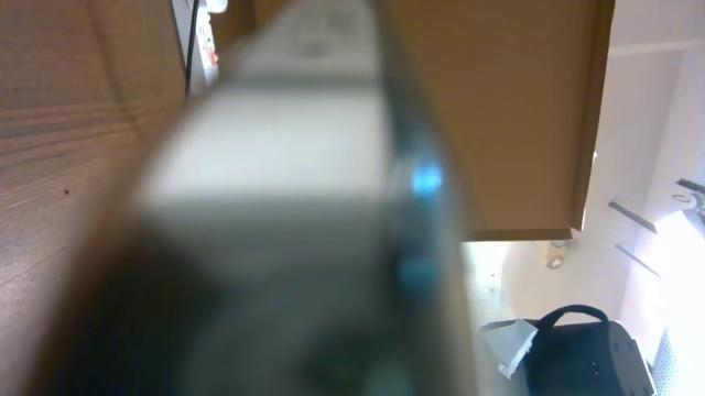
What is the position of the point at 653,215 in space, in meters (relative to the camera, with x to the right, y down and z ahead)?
(2.073, 0.112, 2.445)

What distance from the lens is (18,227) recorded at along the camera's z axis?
0.776 ft

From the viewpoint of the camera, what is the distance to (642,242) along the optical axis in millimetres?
2543

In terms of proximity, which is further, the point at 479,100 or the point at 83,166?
the point at 479,100

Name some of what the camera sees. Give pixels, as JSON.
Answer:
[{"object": "phone", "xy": [299, 209]}]

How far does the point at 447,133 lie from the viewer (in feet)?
2.988

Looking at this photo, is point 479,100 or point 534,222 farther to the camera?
point 534,222

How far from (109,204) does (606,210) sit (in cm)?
300.1

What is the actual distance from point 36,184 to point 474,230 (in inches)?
36.40

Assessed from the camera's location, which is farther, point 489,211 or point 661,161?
point 661,161

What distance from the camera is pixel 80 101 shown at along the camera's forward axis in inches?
11.64

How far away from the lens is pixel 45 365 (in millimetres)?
249

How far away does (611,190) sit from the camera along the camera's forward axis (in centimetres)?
248.1

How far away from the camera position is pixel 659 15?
6.972 ft

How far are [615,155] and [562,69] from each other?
6.620ft

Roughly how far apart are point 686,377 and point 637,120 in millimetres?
1670

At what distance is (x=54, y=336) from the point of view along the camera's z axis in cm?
25.6

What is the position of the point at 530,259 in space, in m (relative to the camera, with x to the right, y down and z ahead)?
(1.361, 0.465, 2.747)
